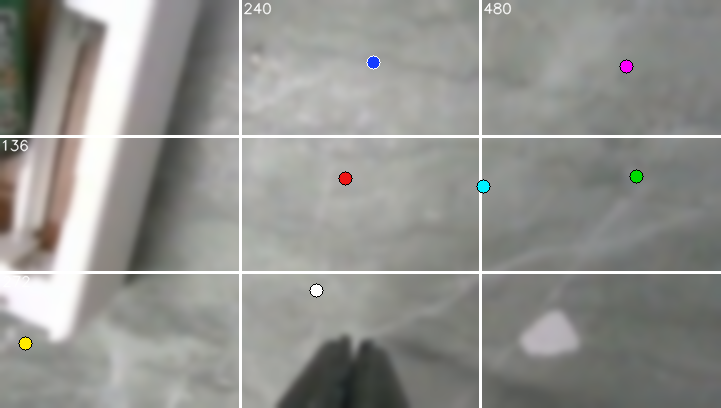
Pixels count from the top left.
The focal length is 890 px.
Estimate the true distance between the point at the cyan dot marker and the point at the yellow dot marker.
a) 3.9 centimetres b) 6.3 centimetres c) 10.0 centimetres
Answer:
c
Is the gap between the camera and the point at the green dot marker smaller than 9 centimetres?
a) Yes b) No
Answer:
b
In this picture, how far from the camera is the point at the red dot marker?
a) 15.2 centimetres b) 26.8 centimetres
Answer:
a
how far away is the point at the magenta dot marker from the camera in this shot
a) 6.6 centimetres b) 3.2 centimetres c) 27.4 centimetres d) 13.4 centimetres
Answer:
d
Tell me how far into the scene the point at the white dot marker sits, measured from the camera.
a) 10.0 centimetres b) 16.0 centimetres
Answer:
b
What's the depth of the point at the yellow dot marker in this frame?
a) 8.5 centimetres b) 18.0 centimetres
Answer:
b
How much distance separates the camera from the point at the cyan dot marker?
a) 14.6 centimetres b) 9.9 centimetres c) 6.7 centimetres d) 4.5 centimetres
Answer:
a
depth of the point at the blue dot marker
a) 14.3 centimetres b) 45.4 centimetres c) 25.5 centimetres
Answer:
a
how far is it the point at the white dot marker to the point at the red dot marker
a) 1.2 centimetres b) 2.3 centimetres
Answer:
b
